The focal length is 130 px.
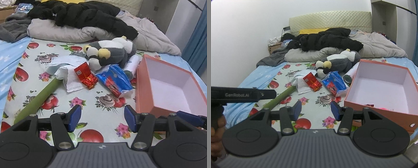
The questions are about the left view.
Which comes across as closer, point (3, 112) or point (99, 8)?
point (3, 112)

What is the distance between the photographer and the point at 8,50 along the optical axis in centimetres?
52.5

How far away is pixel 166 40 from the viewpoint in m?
1.11

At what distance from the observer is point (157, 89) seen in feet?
1.92

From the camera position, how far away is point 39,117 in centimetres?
34.1

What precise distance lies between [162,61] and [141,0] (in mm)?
1812

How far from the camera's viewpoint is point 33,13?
0.80 metres

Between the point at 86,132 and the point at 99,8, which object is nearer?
the point at 86,132

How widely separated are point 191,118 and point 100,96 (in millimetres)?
343

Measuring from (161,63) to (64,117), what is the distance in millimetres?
595

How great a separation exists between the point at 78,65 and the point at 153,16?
222.3 cm

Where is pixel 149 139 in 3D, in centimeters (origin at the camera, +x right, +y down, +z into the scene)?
(2.6, 3.2, 6.4)

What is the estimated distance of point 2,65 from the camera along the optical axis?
0.43m

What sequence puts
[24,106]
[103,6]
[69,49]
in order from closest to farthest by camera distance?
1. [24,106]
2. [69,49]
3. [103,6]

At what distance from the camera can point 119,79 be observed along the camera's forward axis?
0.50 metres

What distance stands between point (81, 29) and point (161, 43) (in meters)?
0.68

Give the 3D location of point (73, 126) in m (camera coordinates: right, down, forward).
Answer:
(-0.025, 0.035, 0.099)

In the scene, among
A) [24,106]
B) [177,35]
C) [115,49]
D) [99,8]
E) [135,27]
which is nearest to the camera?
[24,106]

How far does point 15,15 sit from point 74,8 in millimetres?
562

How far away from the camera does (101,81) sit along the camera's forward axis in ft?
1.69

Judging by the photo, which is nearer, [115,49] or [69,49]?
[115,49]

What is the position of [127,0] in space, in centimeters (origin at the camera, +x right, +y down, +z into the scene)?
(39.4, -136.9, 172.8)

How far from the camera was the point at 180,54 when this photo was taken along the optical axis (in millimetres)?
1097
